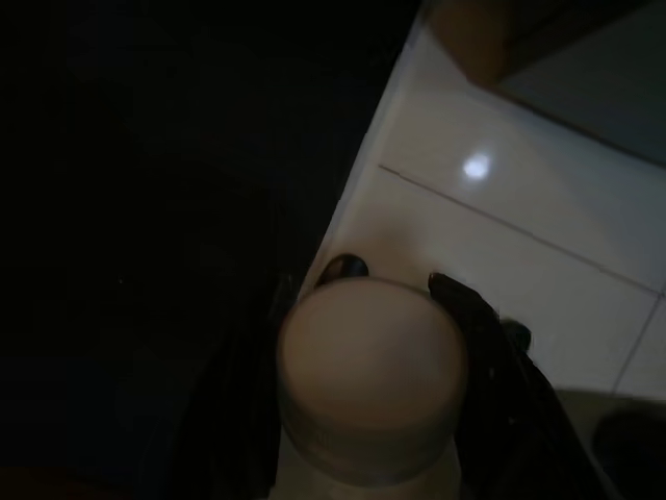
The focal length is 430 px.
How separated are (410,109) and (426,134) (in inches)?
1.78

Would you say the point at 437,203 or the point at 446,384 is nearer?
the point at 446,384

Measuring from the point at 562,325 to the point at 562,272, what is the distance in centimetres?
9.0

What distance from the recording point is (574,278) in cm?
70.1

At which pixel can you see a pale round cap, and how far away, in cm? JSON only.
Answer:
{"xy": [369, 365], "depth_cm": 7.4}

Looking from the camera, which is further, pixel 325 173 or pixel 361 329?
pixel 325 173

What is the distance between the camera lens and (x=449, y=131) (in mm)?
654

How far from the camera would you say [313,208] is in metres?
0.662

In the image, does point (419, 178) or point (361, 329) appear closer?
point (361, 329)

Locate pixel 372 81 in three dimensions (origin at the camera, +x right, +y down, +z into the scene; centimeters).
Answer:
(5.4, -25.7, 64.8)

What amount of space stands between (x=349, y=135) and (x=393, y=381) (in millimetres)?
616

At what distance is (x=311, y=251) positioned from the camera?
0.666m

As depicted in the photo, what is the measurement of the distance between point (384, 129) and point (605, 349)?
528mm

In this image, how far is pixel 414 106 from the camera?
0.651 metres

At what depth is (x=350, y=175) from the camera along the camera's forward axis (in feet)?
2.170

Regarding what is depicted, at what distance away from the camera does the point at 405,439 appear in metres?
0.068

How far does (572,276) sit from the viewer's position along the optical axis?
0.700 metres

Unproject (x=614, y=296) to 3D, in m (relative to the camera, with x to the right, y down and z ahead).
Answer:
(0.472, 0.080, 0.713)
